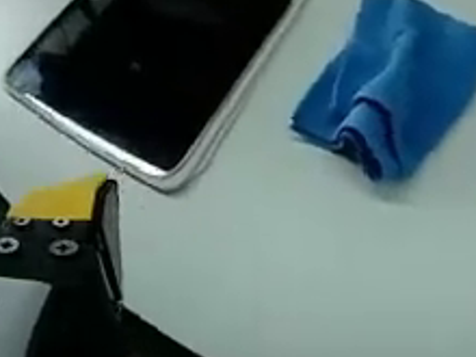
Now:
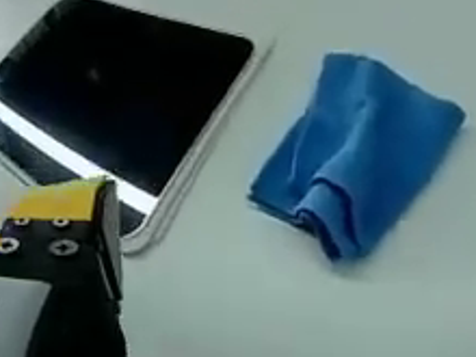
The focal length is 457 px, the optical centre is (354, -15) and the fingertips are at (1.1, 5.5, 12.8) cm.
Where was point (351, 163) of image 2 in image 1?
[392, 81]
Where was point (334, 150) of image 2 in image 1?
[374, 74]
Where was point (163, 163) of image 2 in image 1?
[202, 109]
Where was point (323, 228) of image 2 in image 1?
[364, 146]
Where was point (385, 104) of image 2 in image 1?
[422, 33]
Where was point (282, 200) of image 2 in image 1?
[323, 127]
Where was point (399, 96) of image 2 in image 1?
[435, 27]
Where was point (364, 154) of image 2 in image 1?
[404, 75]
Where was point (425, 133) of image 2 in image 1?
[462, 58]
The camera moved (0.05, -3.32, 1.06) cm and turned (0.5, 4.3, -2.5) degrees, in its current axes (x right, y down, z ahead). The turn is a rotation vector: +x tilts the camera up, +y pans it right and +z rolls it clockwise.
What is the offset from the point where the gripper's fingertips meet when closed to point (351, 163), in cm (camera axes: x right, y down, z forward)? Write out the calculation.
In image 1: (392, 81)
Lens distortion: too large to triangulate
Depth by eye ~ 19.7 cm
Right of the camera ~ -0.1 cm
Down from the camera ~ 8.1 cm
From the fingertips = (right, down, depth) - fingertips = (-0.1, 8.1, 19.7) - (1.1, 5.5, 12.8) = (-1.2, 2.6, 6.9) cm
Would closing now pinch that exact spot? no
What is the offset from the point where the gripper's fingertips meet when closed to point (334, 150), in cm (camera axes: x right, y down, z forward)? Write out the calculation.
In image 1: (374, 74)
Lens distortion: too large to triangulate
Depth by eye ~ 21.3 cm
Right of the camera ~ -1.0 cm
Down from the camera ~ 8.1 cm
From the fingertips = (right, down, depth) - fingertips = (-1.0, 8.1, 21.3) - (1.1, 5.5, 12.8) = (-2.1, 2.6, 8.5) cm
Would closing now pinch that exact spot? no
